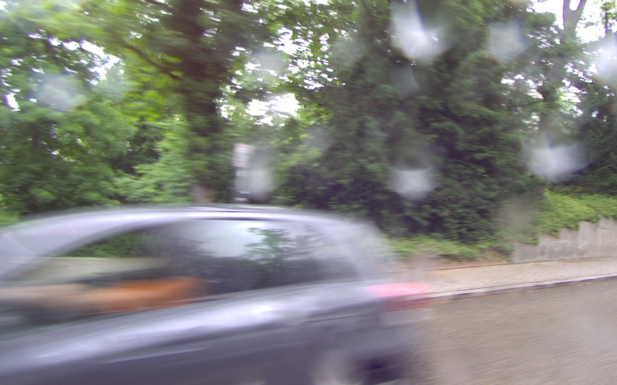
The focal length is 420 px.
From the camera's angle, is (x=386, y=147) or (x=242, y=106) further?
(x=242, y=106)

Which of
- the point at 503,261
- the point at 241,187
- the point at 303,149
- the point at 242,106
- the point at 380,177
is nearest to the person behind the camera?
the point at 380,177

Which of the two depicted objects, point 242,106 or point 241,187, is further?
point 241,187

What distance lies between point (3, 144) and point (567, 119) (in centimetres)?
2509

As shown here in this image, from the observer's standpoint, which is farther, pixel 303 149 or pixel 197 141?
pixel 303 149

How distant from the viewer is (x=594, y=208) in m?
13.3

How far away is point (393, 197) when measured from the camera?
1214 cm

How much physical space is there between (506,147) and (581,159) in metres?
4.84

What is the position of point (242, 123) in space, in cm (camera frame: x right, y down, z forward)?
(-212, -213, 1397)

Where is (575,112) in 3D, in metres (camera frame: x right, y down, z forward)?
(10.30, -3.00, 15.67)

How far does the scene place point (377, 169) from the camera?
934 centimetres

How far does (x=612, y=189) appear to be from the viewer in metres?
14.3

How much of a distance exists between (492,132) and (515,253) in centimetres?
331

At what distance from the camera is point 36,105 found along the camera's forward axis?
19.3 meters

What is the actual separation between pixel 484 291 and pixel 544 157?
625cm

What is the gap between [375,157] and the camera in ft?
32.4

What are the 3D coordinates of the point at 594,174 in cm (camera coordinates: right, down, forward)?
(1029, -63, 1446)

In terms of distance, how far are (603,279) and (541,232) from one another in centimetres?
293

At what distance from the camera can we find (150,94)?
10526 millimetres

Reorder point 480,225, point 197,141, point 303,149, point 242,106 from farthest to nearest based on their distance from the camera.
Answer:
point 242,106 > point 303,149 > point 480,225 > point 197,141

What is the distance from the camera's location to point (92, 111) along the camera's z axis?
20.7 m

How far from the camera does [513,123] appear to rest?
11.3 meters

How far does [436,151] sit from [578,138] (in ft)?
29.3
